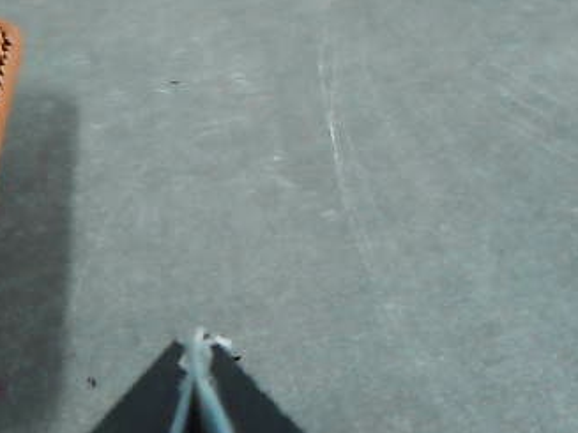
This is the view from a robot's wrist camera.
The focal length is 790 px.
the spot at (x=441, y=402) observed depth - 11 inches.
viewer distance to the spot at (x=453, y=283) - 13 inches.
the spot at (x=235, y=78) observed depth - 19 inches.
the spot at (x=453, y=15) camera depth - 22 inches.
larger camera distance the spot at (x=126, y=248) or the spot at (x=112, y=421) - The spot at (x=126, y=248).
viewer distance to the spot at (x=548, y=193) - 15 inches.
